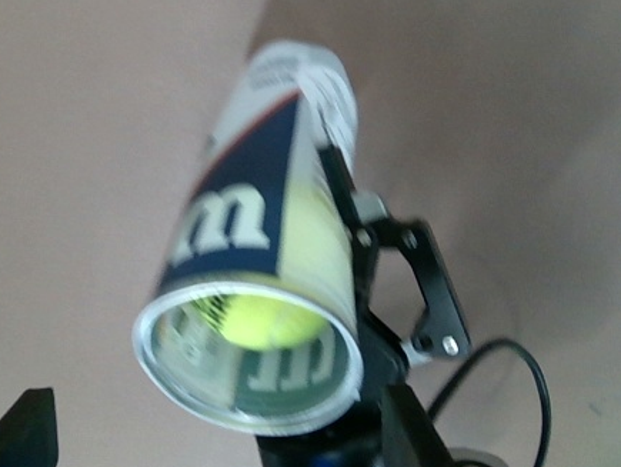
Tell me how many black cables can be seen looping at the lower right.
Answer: One cable
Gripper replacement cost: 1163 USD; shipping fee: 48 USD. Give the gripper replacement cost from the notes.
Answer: 1163 USD
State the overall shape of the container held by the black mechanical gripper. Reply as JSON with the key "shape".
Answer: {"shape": "cylinder"}
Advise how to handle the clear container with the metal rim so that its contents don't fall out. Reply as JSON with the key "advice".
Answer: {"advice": "Grip it gently around the side without crushing the plastic, and keep the open end tilted upward."}
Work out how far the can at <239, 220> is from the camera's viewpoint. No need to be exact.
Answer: 0.19 m
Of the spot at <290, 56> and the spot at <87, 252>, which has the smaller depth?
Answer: the spot at <290, 56>
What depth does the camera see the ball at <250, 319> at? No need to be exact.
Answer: 0.21 m
